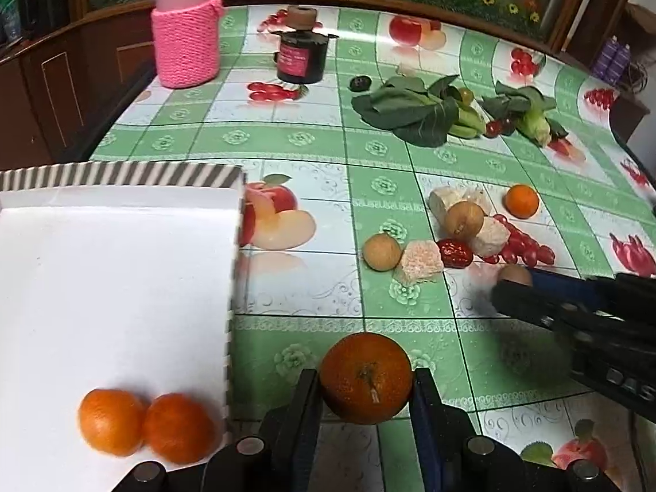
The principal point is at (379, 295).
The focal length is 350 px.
Prompt: quick one: x, y, z of the pink knitted jar from the camera in inches? axes x right, y down, z forward.
Response: [-7.4, -10.4, 10.5]

